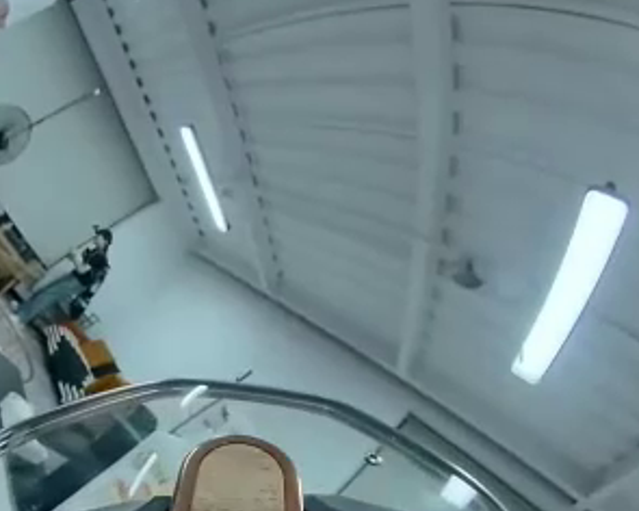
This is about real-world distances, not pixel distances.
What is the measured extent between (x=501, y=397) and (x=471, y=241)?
4.747 feet

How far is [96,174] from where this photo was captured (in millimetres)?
3908

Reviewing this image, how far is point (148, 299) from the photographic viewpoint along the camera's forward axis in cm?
435.6

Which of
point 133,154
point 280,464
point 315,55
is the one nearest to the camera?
point 280,464

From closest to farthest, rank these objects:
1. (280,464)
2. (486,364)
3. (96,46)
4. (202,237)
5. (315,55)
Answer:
(280,464), (315,55), (486,364), (96,46), (202,237)

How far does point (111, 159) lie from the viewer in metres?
4.039

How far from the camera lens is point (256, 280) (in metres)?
4.390

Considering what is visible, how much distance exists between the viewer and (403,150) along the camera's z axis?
2.265m

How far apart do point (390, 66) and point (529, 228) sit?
4.037 ft

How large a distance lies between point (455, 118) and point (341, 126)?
849mm

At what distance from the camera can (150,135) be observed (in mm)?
4292

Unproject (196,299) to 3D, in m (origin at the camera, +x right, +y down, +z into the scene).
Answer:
(-1.696, 0.583, 4.316)

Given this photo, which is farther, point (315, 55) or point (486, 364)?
point (486, 364)

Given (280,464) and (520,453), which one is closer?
(280,464)

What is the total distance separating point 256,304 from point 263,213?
1227 millimetres

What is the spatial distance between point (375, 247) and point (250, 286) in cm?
220.9

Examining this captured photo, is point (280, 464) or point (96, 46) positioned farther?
point (96, 46)

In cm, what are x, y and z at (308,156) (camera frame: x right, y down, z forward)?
(-7.5, -83.9, 287.1)

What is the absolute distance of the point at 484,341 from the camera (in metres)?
2.555

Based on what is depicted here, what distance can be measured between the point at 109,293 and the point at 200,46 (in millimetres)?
3547

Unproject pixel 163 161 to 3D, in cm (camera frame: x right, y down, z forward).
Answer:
(-220.6, -148.2, 453.0)

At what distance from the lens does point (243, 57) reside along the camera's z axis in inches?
104.59

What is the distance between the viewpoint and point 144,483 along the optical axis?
26.0 cm
